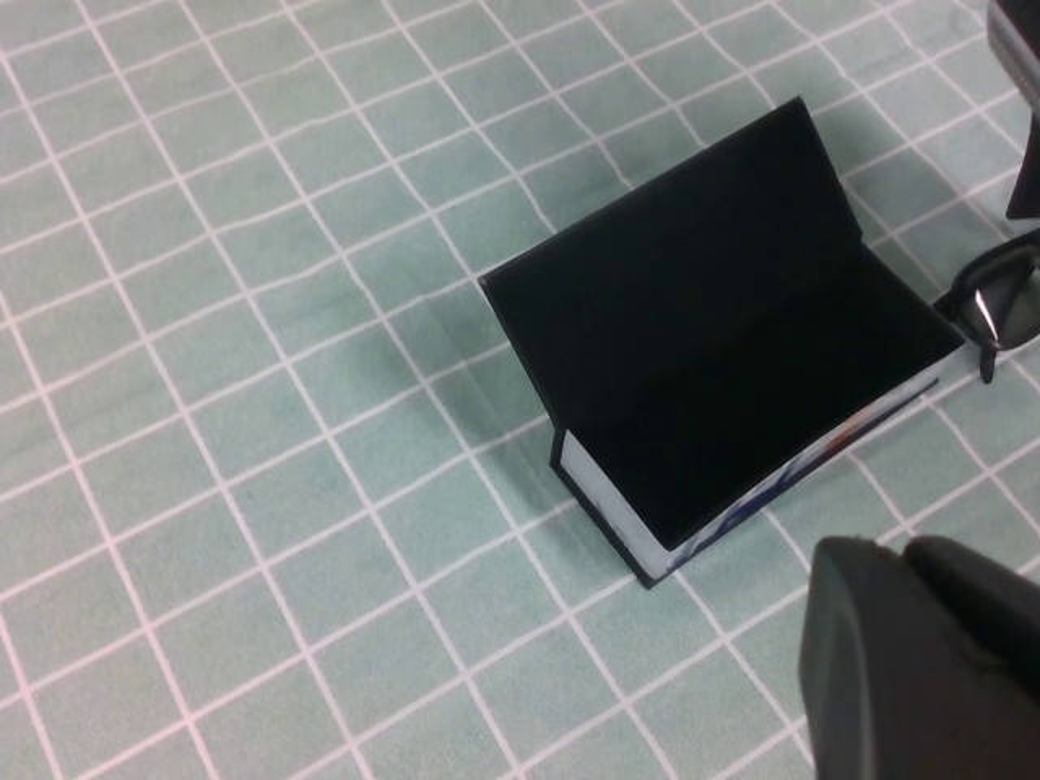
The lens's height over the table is 38.1 centimetres.
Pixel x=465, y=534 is 0.0 centimetres above the table.
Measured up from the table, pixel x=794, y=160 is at 6.2 centimetres.
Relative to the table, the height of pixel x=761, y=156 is 6.7 centimetres.
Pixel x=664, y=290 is 5.2 centimetres above the table.
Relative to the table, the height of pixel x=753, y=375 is 3.3 centimetres.
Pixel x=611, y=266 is 6.2 centimetres above the table.
